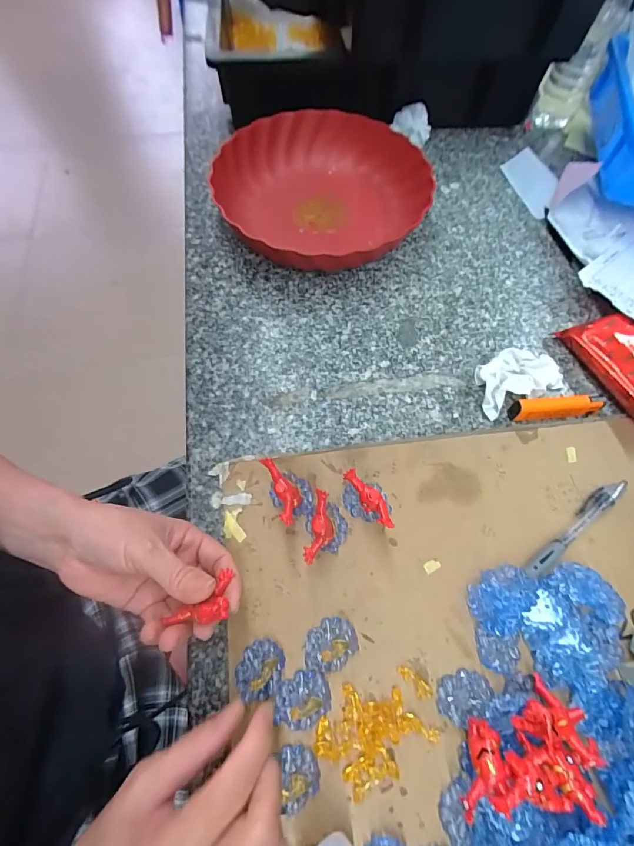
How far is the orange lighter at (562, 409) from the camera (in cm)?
35.8
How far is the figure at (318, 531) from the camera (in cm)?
28.8
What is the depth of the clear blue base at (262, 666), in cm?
26.9
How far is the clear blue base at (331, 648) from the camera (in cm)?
27.6
